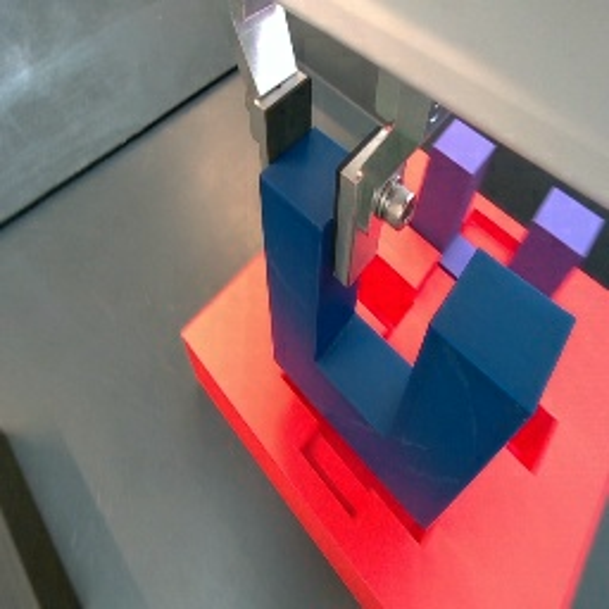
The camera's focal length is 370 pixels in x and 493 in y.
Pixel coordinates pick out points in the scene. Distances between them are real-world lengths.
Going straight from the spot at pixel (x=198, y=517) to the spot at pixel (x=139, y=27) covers 37.5 cm.
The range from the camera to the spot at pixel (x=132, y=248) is 33.6 cm.
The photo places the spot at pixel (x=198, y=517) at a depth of 24.4 cm.
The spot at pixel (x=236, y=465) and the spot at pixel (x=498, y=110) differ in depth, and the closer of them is the spot at pixel (x=498, y=110).
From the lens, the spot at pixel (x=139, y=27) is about 39.3 cm away.
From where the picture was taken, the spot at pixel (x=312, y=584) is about 23.0 cm away.
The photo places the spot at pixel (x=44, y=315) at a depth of 30.4 cm.
